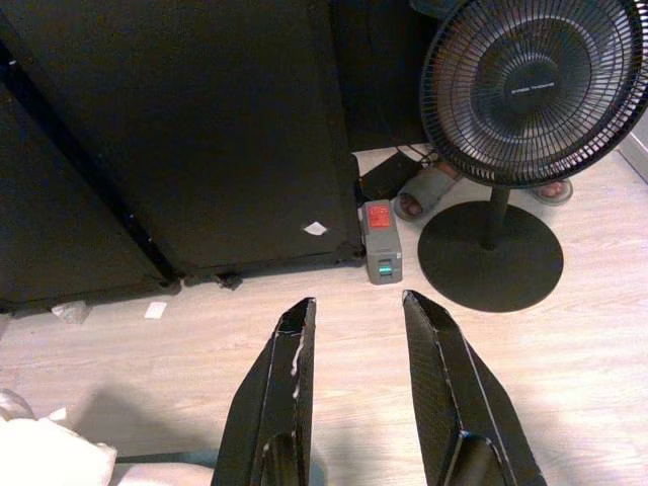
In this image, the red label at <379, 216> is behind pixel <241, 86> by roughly 335 mm.
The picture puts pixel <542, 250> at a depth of 936 mm.
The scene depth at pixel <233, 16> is 544 mm.
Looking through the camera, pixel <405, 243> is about 1037 mm away.
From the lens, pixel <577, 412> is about 748 mm away.
